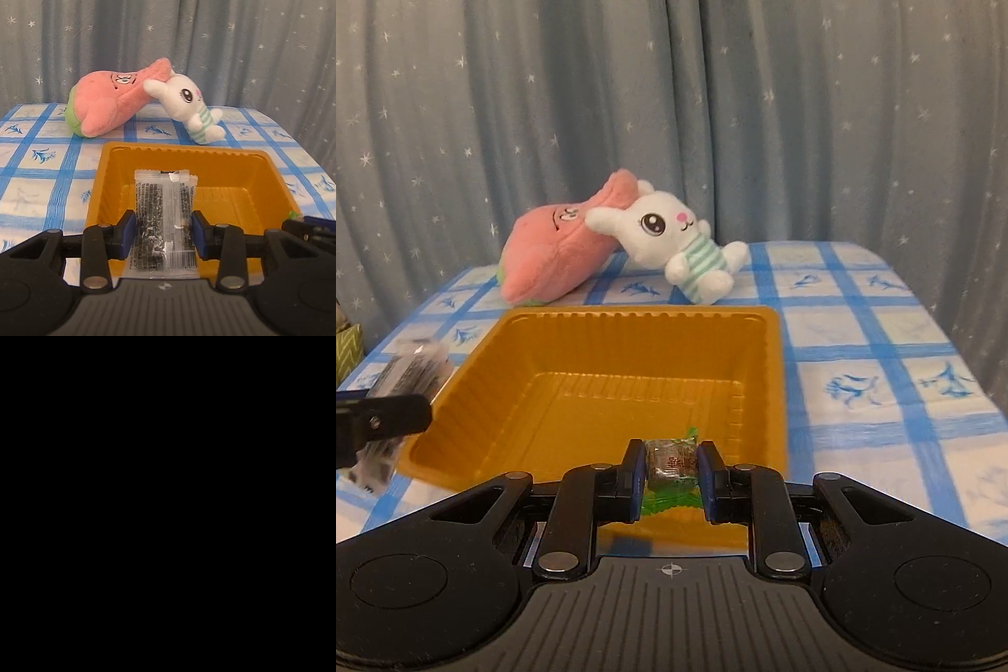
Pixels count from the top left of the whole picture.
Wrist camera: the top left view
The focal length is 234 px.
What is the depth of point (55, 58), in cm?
59.2
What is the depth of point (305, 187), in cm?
41.4
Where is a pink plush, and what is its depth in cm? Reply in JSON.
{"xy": [111, 101], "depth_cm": 42.6}
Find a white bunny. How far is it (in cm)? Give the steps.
Position in the image: (189, 108)
Endpoints: (164, 81), (221, 140)
Span in the image = √((221 − 164)² + (140 − 81)²) = 82 px
Actual span ≈ 16.3 cm
Distance = focal length × actual span ÷ span in the image = 234 × 16.3 ÷ 82 = 46.5 cm
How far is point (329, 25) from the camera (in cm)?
63.5
